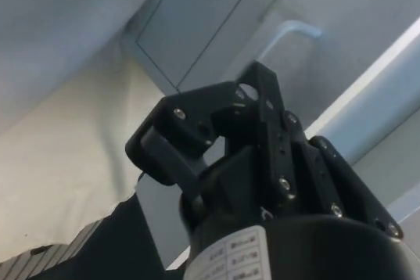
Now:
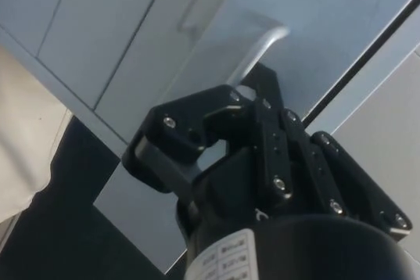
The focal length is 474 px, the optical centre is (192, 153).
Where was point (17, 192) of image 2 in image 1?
[107, 199]
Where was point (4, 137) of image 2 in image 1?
[113, 148]
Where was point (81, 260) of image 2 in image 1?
[147, 271]
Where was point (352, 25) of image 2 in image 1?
out of view
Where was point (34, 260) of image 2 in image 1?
[105, 265]
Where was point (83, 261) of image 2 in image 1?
[148, 272]
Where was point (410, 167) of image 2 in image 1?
out of view
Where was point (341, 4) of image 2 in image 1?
out of view
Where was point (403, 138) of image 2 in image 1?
out of view
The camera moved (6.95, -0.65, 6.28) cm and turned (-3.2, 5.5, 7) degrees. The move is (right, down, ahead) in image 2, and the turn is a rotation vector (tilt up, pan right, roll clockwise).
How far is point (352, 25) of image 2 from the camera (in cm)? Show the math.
Same point in image 1: out of view, so can't triangulate
Estimated depth: about 27.2 cm
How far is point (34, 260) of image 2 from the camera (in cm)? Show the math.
Same point in image 1: (105, 265)
Lens distortion: small
Corrected for the turn = (105, 265) rotated by (3.2, -5.5, -7) degrees = (71, 252)
Disparity in x = 71 - 34 = 37 px
Pixels from centre = 71 - 192 = -121 px
Depth = (focal length * move right - pixels from centre * move ahead) / disparity = (474 * 6.95 - (-121) * 6.28) / 37 = (3294.3 - (-759.88)) / 37 = 4054.18 / 37 = 109.6 cm
